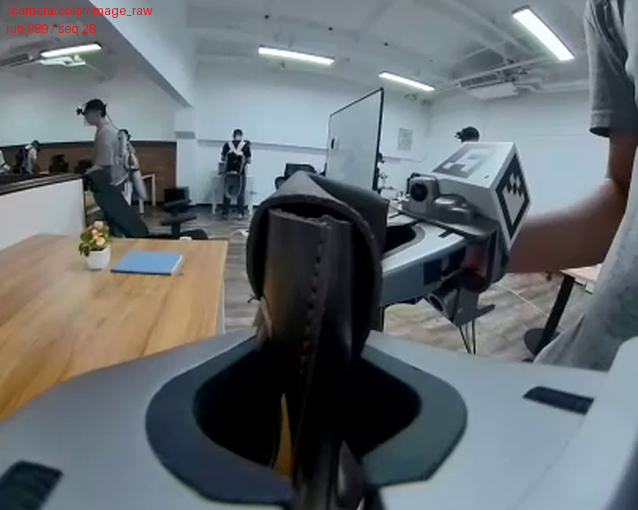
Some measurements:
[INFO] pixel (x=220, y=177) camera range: 430cm
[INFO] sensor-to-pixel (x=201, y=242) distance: 102cm
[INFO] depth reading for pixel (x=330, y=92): 427cm
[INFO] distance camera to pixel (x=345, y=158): 209cm
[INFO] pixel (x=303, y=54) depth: 286cm
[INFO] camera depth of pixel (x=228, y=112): 392cm
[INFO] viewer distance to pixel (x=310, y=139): 456cm
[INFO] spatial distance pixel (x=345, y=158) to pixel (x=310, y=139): 293cm
